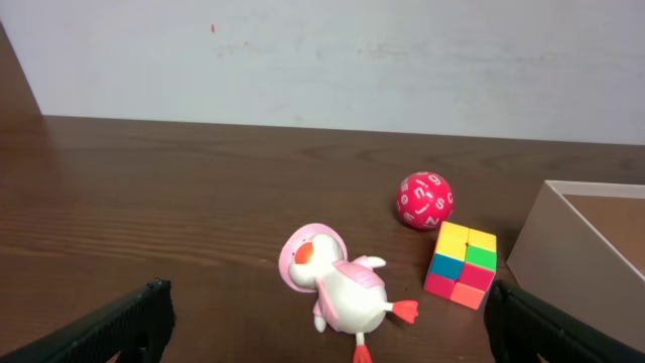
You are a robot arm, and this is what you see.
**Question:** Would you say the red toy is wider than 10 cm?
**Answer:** no

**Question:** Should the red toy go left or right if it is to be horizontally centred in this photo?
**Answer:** left

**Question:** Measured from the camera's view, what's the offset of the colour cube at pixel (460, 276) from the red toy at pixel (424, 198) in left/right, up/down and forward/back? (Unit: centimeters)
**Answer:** 1 cm right; 6 cm down; 7 cm back

